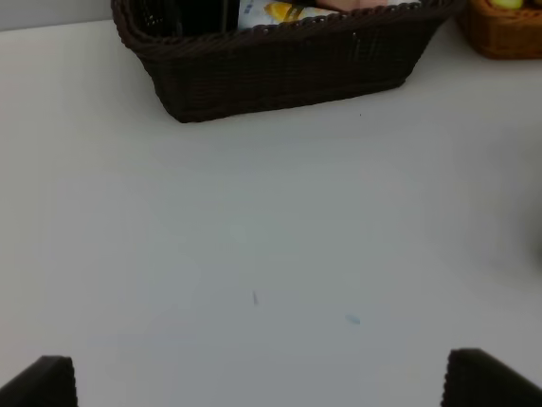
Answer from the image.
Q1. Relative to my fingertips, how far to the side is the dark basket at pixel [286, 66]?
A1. 36 millimetres right

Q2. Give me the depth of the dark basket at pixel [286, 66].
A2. Approximately 502 millimetres

